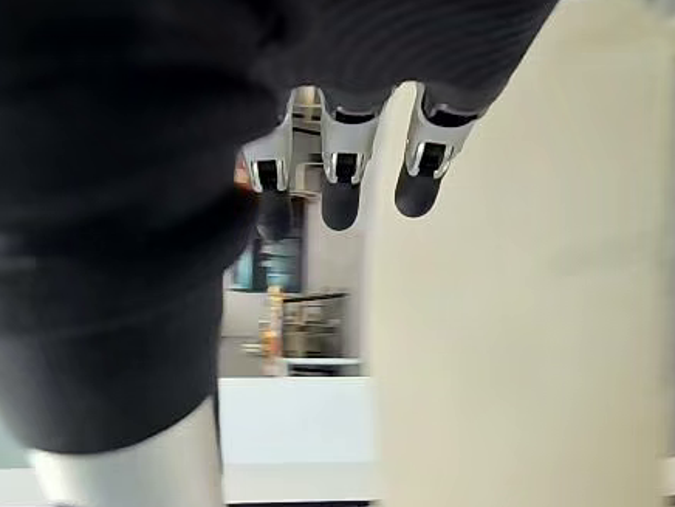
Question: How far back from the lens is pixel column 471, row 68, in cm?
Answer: 8.1 cm

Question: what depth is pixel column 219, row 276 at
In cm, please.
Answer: 6.3 cm

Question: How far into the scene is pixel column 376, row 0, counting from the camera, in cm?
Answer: 6.4 cm

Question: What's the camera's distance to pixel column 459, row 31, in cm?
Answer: 7.2 cm

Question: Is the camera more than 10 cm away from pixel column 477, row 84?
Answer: no

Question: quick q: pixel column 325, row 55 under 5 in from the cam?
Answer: yes

